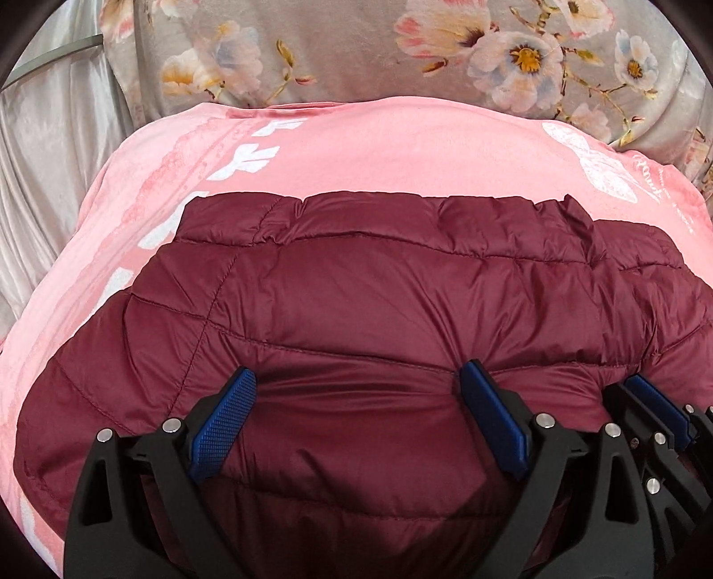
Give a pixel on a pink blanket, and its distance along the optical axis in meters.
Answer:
(401, 156), 0.323 meters

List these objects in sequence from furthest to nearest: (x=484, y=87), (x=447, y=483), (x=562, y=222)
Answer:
1. (x=484, y=87)
2. (x=562, y=222)
3. (x=447, y=483)

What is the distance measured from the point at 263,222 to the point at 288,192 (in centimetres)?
13.9

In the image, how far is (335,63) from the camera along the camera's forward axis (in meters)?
0.397

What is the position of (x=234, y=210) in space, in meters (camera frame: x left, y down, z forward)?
(0.088, -0.057, 0.180)

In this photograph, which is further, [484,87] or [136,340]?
[484,87]

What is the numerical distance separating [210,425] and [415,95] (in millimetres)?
600

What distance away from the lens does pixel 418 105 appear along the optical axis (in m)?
0.410

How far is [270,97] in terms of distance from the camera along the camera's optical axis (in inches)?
18.79

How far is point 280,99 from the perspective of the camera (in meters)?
0.481

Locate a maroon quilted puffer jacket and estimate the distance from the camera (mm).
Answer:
(357, 293), 123 mm

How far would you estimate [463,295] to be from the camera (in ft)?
0.397

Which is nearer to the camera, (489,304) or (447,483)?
(447,483)

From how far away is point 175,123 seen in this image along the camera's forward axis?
0.418 m

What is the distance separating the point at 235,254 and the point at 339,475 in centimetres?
12.8

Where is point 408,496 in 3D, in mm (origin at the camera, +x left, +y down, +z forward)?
(-16, 66, 68)

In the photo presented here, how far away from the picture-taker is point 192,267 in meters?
0.144

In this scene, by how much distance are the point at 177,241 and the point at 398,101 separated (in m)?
0.473

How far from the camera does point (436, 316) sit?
0.117m
